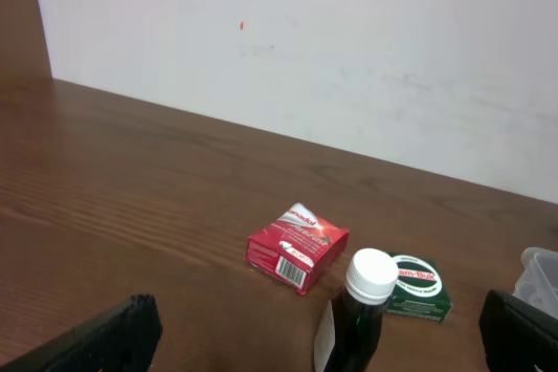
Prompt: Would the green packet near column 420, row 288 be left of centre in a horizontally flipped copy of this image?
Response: yes

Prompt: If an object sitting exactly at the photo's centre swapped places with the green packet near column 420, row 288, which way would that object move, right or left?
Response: right

